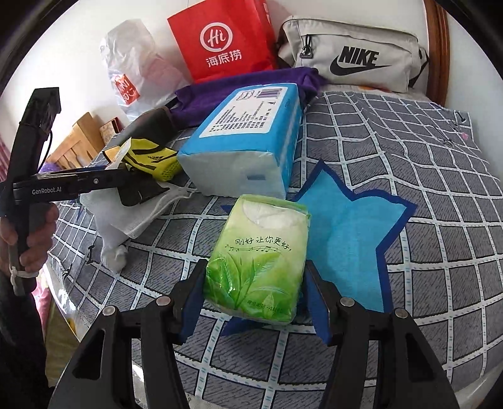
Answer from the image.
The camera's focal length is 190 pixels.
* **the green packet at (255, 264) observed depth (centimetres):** 10.1
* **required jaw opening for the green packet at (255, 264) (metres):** 0.053
